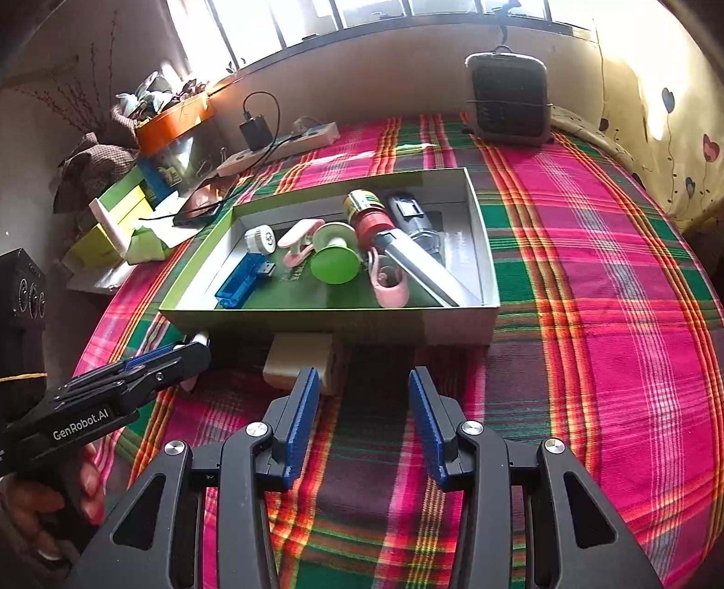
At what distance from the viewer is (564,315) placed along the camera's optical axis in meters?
0.14

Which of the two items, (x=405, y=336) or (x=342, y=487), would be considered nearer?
(x=342, y=487)

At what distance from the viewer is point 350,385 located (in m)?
0.15

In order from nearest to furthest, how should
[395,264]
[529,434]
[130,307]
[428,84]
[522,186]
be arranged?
[529,434], [395,264], [522,186], [130,307], [428,84]

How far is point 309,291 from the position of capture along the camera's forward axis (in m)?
0.20

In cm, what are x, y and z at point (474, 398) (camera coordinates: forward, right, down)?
(12.7, 5.6, 5.2)

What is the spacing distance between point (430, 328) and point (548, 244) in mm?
128

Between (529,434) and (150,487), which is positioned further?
(529,434)

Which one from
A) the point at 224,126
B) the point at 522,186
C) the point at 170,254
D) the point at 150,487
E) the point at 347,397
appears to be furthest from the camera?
the point at 224,126

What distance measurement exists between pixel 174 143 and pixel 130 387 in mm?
633

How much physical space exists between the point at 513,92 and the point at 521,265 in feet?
0.85

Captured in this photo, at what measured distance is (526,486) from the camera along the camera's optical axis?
6.0 centimetres

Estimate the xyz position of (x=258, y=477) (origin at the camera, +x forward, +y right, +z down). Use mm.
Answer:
(63, -29, 50)

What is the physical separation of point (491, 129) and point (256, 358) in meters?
0.38

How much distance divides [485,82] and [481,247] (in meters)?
0.27

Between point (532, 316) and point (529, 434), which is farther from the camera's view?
point (532, 316)

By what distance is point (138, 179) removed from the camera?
456mm

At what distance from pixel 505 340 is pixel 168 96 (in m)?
0.78

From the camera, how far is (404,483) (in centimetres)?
10.8

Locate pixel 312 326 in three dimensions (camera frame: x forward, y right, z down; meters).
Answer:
(0.153, -0.027, 0.018)

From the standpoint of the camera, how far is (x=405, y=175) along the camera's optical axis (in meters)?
0.22

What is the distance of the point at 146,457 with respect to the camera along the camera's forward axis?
5.46 inches

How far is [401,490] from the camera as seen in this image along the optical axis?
0.349 ft
